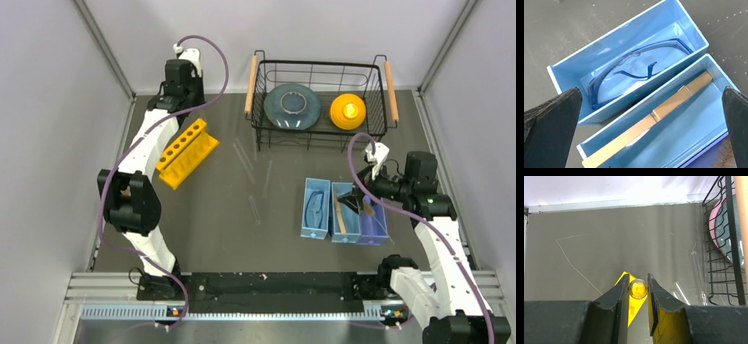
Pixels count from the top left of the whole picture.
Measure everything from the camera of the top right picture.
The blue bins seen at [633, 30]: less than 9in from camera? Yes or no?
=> no
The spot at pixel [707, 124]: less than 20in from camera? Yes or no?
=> yes
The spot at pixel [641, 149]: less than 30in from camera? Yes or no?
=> yes
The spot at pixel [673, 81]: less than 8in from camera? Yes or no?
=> no
